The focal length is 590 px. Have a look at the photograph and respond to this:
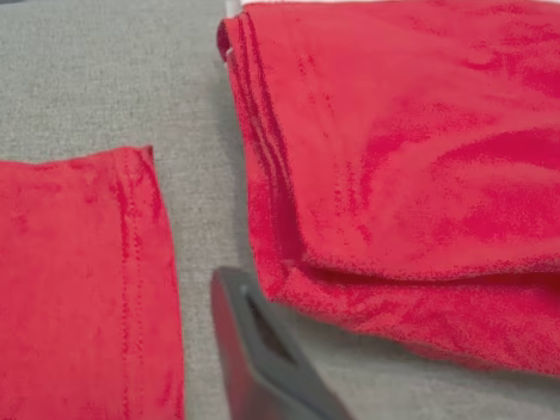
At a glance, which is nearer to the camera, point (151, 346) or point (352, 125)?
point (151, 346)

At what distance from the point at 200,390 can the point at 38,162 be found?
0.347 ft

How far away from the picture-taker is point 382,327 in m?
0.164

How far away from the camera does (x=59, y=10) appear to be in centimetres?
31.2

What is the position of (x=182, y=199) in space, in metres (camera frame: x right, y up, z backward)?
(-0.035, 0.004, -0.213)

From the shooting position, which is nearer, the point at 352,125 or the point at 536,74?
the point at 352,125

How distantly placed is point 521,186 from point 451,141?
2.2 cm

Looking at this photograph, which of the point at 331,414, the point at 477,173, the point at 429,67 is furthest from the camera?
the point at 429,67

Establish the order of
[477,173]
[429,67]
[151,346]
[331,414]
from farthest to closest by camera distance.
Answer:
[429,67]
[477,173]
[151,346]
[331,414]

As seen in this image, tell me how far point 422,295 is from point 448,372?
0.106 feet

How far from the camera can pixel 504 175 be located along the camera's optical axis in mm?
189

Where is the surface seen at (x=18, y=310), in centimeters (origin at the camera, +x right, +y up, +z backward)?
(-7.7, -3.0, -16.3)

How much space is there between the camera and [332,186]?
0.173 meters

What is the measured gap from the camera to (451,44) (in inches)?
9.41

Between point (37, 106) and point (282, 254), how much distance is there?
0.134m

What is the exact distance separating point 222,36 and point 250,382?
0.180 metres

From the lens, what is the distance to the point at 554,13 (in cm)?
25.7

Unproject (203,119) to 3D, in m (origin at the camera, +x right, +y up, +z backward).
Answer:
(-0.031, 0.038, -0.245)

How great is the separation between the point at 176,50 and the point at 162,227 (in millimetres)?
120

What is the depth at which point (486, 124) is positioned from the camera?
0.679 ft

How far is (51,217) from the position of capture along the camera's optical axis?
0.620 ft

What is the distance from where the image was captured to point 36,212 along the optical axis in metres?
0.188
